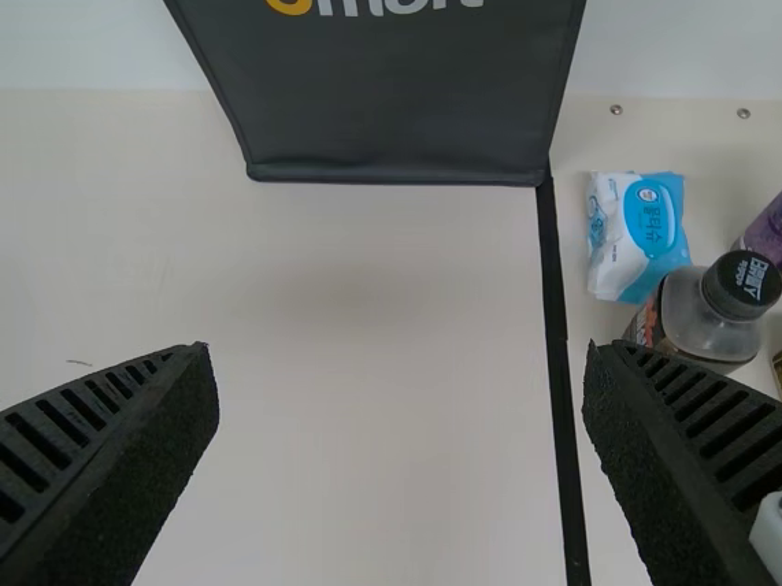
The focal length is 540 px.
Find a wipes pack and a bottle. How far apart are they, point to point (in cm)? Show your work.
Wipes pack: pixel (637, 241), depth ≈ 45.6 cm
Bottle: pixel (701, 316), depth ≈ 33.5 cm
Gap across the image ≈ 6.5 cm
Depth gap = 45.6 − 33.5 = 12.1 cm
Distance = √(gap across the image² + depth gap²) = √(6.5² + 12.1²) = 13.7 cm
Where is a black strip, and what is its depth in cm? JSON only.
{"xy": [549, 240], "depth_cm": 51.9}
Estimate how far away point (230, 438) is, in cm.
43.4
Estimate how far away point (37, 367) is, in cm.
45.7
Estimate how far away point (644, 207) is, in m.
0.468
